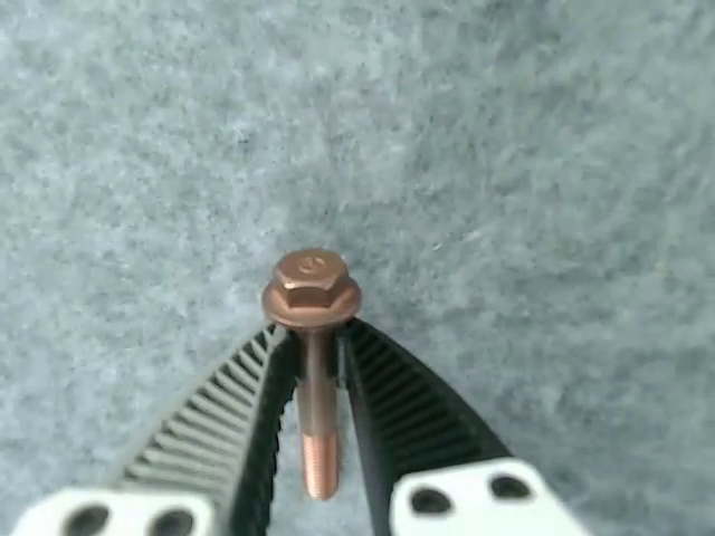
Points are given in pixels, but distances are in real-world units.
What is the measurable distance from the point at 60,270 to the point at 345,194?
8.1 centimetres

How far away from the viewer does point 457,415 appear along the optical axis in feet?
0.303

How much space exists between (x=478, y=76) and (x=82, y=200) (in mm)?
108

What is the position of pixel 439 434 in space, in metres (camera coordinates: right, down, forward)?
(0.015, 0.029, 0.089)

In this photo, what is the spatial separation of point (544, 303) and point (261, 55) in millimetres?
97

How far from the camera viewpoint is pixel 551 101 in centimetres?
12.3

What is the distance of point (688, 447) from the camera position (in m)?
0.137

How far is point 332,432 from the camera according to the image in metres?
0.130

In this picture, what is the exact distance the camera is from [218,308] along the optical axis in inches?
5.44

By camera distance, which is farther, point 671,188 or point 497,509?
point 671,188

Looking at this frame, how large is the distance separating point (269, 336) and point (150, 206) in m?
0.053

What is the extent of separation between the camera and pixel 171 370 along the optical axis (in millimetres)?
142

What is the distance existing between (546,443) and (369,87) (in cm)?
10.6

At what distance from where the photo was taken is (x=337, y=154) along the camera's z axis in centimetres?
12.9

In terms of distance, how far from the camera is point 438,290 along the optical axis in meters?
0.133

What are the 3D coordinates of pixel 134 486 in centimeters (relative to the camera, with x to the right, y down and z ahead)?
(-3.4, 3.3, 7.8)

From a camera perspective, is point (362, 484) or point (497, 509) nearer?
point (497, 509)

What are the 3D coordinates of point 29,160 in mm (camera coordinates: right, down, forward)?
(-87, -30, 136)

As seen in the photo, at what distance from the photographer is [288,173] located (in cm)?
13.1

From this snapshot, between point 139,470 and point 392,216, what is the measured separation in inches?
3.18
